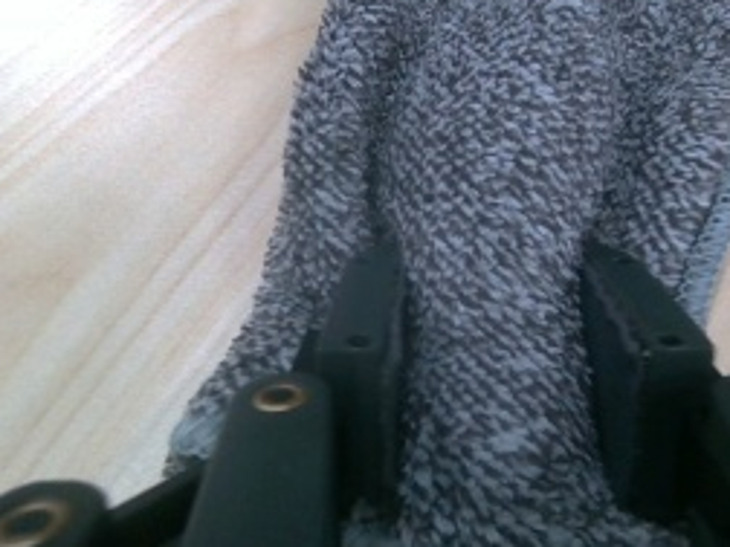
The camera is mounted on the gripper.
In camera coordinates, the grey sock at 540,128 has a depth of 3.5in.
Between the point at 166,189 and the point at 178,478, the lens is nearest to the point at 178,478.
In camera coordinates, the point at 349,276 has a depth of 3.5in.
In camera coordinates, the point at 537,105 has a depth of 3.5in.
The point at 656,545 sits 2.8in from the camera.
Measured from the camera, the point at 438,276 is 3.4in away.
